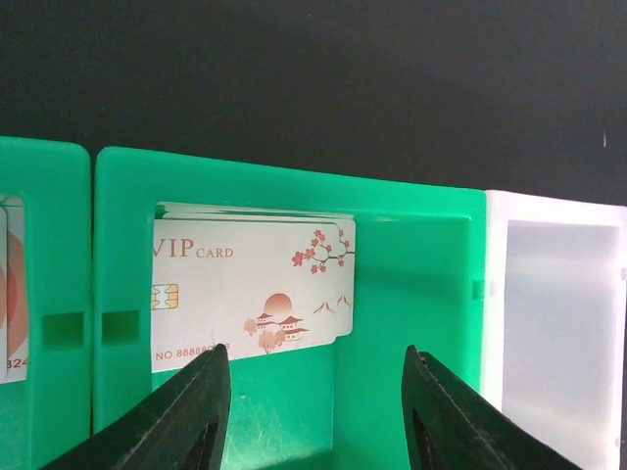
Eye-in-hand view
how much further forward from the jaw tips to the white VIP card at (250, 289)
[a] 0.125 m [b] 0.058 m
[b]
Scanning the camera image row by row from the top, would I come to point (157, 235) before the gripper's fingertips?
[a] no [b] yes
[b]
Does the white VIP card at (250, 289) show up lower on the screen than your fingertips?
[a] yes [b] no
[b]
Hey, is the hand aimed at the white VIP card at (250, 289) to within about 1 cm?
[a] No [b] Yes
[a]
